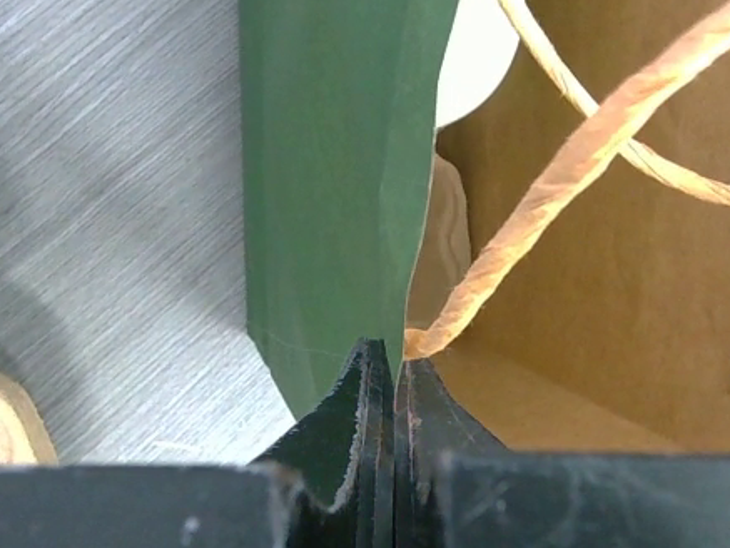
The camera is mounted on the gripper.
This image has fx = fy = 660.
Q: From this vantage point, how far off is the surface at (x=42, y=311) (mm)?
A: 339 mm
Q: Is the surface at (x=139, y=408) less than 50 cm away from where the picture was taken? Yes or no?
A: yes
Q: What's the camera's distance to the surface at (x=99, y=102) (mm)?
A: 335 mm
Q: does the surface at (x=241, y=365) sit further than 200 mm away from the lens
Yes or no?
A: yes
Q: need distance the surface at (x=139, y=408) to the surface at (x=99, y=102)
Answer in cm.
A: 16.0 cm
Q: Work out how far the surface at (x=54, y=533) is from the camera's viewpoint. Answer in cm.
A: 3.2 cm
